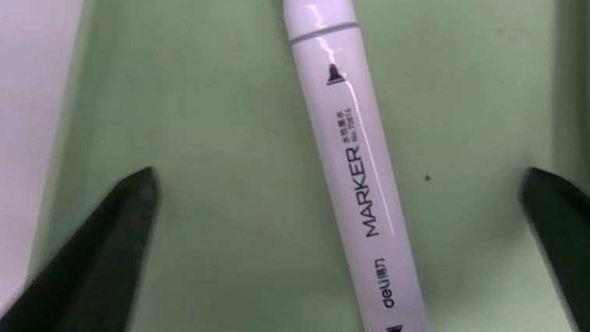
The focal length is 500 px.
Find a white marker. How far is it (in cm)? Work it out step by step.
Location: (328, 51)
Edges: (331, 197), (394, 181)
Span in the image = √((394 − 331)² + (197 − 181)²) = 65 px
True span ≈ 1.5 cm
Depth = focal length × true span ÷ span in the image = 500 × 1.5 ÷ 65 = 11.5 cm
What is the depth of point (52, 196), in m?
0.13
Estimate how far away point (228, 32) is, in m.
0.12
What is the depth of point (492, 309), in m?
0.13
